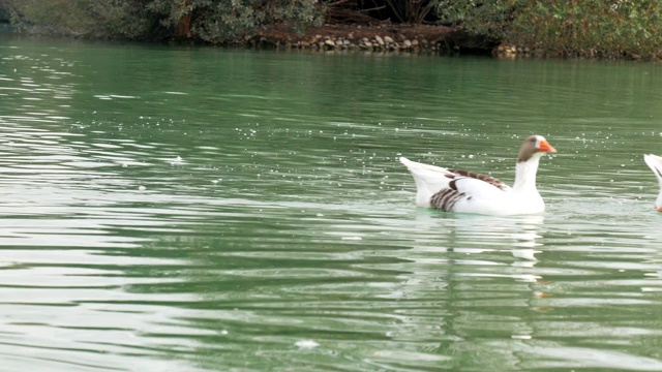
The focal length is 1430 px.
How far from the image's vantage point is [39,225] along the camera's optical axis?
1045 centimetres

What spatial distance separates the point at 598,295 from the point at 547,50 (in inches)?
1646

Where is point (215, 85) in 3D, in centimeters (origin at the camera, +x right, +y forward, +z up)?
(-239, 2961, 209)

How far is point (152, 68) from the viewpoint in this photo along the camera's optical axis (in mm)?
34688

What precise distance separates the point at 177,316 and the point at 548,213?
225 inches

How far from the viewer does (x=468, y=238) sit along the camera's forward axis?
10.7 meters

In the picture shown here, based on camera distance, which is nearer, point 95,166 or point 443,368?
point 443,368

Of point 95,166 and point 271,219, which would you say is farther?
point 95,166

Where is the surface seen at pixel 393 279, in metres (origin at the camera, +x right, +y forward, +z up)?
(0.38, 8.66, -0.57)

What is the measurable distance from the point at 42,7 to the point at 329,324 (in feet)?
154

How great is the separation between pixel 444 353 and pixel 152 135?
40.2ft

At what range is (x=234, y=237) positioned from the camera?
10.3 m

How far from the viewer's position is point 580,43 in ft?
158

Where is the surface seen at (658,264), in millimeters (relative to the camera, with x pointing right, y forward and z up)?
(2201, 9625, -525)

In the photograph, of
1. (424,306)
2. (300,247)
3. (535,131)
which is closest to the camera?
(424,306)

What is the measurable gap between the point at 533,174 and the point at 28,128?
865cm

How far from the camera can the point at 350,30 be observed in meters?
53.3

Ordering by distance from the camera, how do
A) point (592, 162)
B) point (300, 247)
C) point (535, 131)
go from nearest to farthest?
point (300, 247) → point (592, 162) → point (535, 131)

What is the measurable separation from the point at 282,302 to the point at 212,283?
0.67 meters

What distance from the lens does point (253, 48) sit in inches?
1930

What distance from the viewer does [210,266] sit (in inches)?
355

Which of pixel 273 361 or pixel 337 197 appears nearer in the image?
pixel 273 361

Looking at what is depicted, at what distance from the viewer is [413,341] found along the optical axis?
22.9 feet
